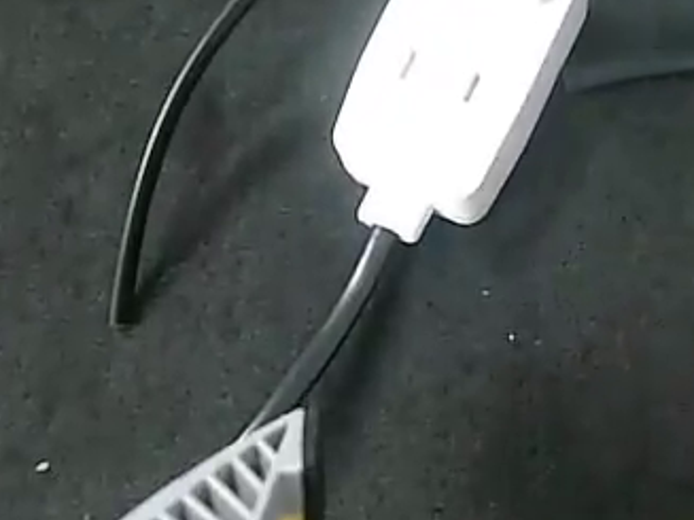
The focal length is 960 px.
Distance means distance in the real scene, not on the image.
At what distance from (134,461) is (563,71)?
4.25 inches

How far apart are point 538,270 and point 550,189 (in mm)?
15

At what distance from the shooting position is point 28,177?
20.1 cm

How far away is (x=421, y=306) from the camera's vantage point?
175mm

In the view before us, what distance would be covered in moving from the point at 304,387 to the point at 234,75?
0.216 feet

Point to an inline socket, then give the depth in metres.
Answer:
[463,28], 0.163 metres

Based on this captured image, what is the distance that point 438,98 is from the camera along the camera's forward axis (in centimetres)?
16.3

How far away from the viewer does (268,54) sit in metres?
0.196

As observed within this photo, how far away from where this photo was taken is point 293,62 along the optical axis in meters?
0.194

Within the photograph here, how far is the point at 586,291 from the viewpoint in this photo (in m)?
0.169

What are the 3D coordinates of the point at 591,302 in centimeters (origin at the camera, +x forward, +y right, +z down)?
(16.8, 4.3, 0.7)

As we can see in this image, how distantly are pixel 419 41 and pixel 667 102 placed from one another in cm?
4.8

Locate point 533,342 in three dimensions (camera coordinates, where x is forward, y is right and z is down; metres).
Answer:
(0.169, 0.033, 0.015)

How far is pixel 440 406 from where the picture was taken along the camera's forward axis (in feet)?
0.555

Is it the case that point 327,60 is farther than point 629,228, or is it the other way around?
point 327,60

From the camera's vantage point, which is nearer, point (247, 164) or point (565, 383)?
point (565, 383)

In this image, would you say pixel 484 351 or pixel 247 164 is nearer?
pixel 484 351

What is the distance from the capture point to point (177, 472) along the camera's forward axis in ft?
0.578
